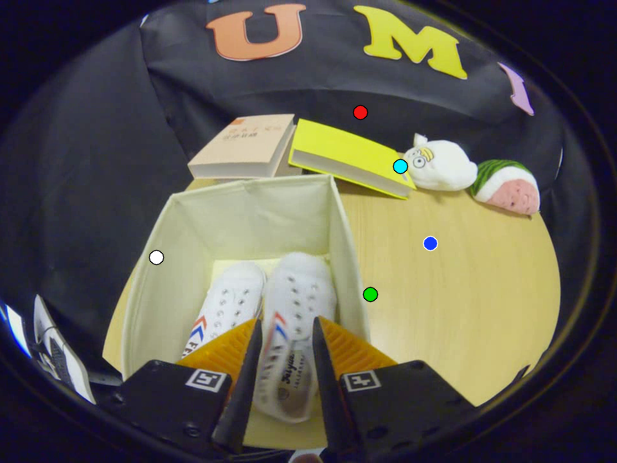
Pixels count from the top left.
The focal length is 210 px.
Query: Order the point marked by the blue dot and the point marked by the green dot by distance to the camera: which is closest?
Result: The point marked by the green dot, by the look of it.
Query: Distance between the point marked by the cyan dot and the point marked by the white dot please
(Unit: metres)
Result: About 0.502 m apart.
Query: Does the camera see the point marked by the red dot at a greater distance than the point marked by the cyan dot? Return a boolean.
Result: true
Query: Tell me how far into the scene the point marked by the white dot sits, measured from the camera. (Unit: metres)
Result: Around 0.182 m.
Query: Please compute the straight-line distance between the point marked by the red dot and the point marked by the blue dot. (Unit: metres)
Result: The distance is about 0.507 m.
